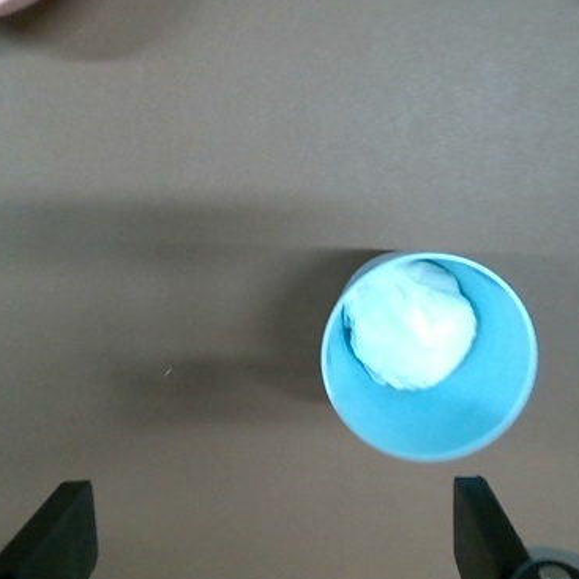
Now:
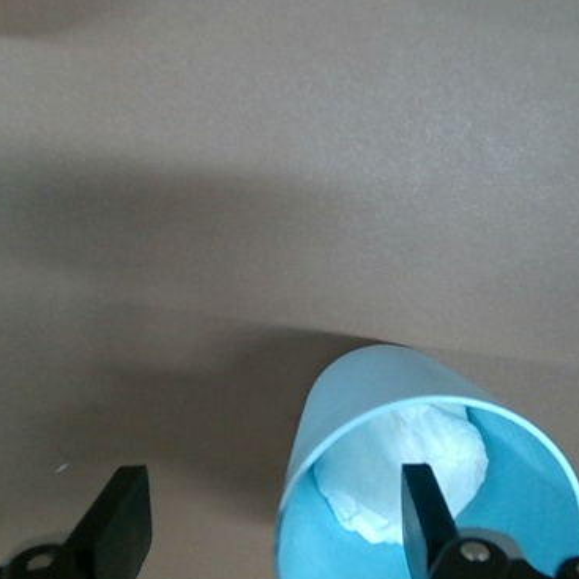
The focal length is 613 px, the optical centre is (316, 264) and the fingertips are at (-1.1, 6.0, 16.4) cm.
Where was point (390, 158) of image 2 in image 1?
[382, 112]
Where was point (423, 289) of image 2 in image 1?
[419, 207]
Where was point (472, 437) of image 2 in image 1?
[464, 304]
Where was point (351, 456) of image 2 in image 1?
[376, 328]
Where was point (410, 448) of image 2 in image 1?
[419, 317]
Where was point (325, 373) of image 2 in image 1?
[353, 277]
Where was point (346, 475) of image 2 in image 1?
[374, 341]
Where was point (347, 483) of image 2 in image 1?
[375, 347]
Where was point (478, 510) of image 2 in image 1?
[473, 365]
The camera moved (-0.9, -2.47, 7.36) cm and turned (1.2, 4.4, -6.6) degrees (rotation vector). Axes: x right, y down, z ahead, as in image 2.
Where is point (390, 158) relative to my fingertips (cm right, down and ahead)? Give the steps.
In image 1: (382, 112)
Lens distortion: small
Corrected for the turn = (382, 112) rotated by (-1.2, -4.4, 6.6) degrees = (351, 132)
Shift in x = 351 - 390 = -39 px
Pixels from centre = 351 - 316 = 35 px
Depth = (focal length * move right - pixels from centre * move ahead) / shift = (613 * (-0.9) - 35 * 7.36) / (-39) = (-551.7 - 257.6) / (-39) = -809.3 / (-39) = 20.8 cm
Right of the camera = (x - centre x) * depth / focal length = (390 - 316) * 20.8 / 613 = 2.5 cm
Down from the camera = (y - centre y) * depth / focal length = (158 - 264) * 20.8 / 613 = -3.6 cm
Offset = (right, down, depth) - fingertips = (2.5, -3.6, 20.8) - (-1.1, 6.0, 16.4) = (3.6, -9.6, 4.4) cm
Would the fingertips close on that exact spot? no
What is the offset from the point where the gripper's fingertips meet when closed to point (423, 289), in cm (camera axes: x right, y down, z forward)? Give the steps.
In image 1: (419, 207)
Lens distortion: small
Corrected for the turn = (419, 207) rotated by (-1.2, -4.4, 6.6) degrees = (376, 230)
Shift in y = 230 - 289 = -59 px
Pixels from centre = 230 - 264 = -34 px
Depth = (focal length * move down - pixels from centre * move ahead) / shift = (613 * (-2.47) - (-34) * 7.36) / (-59) = (-1514.11 - (-250.24)) / (-59) = -1263.87 / (-59) = 21.4 cm
Right of the camera = (x - centre x) * depth / focal length = (423 - 316) * 21.4 / 613 = 3.7 cm
Down from the camera = (y - centre y) * depth / focal length = (289 - 264) * 21.4 / 613 = 0.9 cm
Offset = (right, down, depth) - fingertips = (3.7, 0.9, 21.4) - (-1.1, 6.0, 16.4) = (4.8, -5.1, 5.0) cm
Would the fingertips close on that exact spot? no
